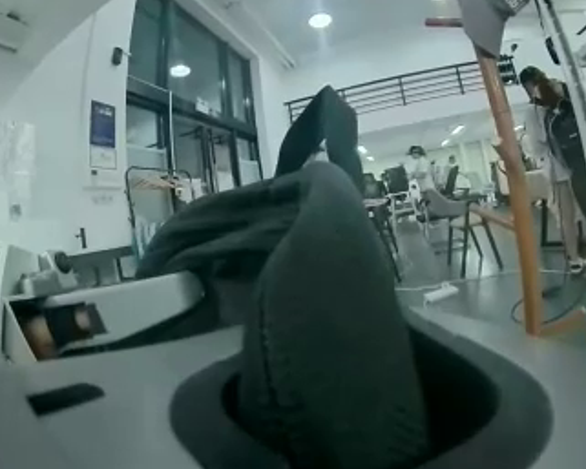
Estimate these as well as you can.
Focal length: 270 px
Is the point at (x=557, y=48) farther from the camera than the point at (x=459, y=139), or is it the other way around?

point at (x=459, y=139)

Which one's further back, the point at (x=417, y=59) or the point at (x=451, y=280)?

point at (x=417, y=59)

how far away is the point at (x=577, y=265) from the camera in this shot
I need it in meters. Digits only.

1.23

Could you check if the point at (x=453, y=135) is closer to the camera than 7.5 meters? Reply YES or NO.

YES

